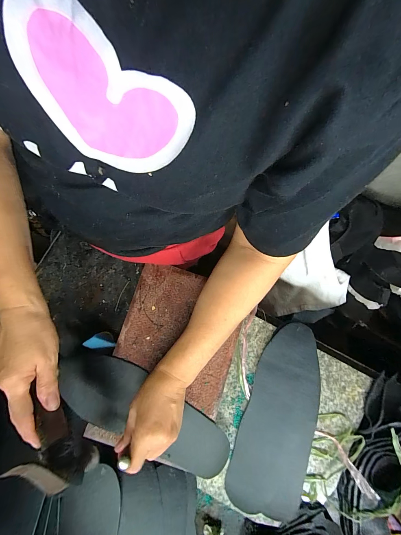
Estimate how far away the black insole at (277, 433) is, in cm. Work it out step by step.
Opposite edges: (298, 322), (257, 514)
True size ≈ 30.9 cm
Apparent size = sqrt((298 - 257)^2 + (514 - 322)^2) = 196 px
Focal length ≈ 250 px
Depth = focal length * true size / apparent size = 250 * 30.9 / 196 = 39.4 cm
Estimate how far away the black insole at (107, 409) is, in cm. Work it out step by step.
Opposite edges: (60, 366), (228, 456)
True size ≈ 29.1 cm
Apparent size = sqrt((228 - 60)^2 + (456 - 366)^2) = 191 px
Depth = focal length * true size / apparent size = 250 * 29.1 / 191 = 38.1 cm
